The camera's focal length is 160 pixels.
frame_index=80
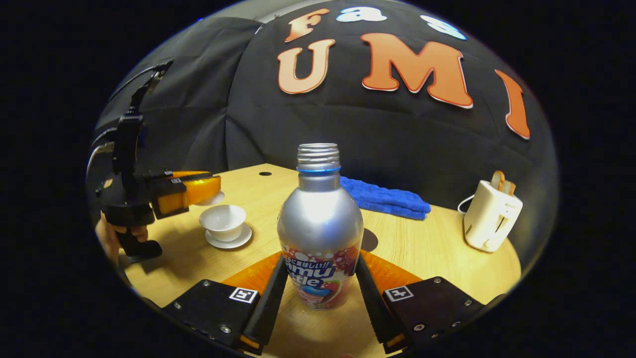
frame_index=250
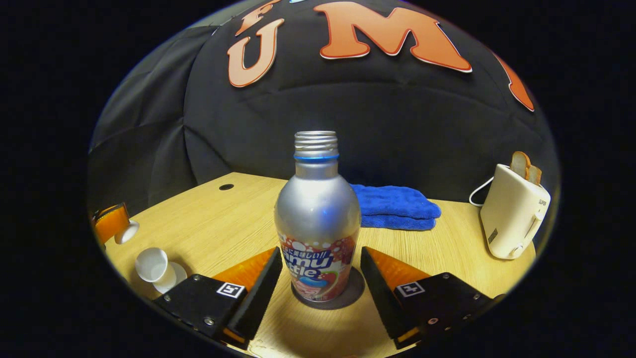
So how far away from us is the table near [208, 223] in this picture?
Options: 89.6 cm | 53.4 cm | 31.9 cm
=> 31.9 cm
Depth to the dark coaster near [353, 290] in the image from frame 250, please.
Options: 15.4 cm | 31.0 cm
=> 15.4 cm
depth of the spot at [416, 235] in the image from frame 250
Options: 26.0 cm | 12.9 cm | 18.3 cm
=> 26.0 cm
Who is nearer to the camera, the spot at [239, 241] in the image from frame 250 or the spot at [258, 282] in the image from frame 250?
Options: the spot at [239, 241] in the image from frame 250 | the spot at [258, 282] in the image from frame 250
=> the spot at [258, 282] in the image from frame 250
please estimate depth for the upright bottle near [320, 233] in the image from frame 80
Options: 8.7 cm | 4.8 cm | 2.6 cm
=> 8.7 cm
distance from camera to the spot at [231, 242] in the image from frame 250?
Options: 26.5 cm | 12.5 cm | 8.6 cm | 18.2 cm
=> 26.5 cm
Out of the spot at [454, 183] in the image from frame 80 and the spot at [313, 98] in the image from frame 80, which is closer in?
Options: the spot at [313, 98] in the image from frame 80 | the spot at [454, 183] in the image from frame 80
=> the spot at [454, 183] in the image from frame 80
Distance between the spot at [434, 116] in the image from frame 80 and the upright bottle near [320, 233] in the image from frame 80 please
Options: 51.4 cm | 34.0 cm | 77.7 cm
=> 51.4 cm
